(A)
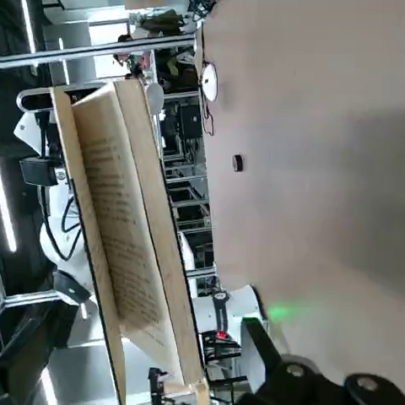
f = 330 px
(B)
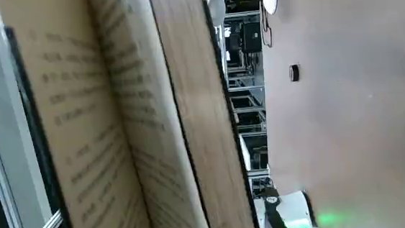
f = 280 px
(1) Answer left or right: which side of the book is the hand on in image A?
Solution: Right
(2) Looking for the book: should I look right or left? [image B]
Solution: Left
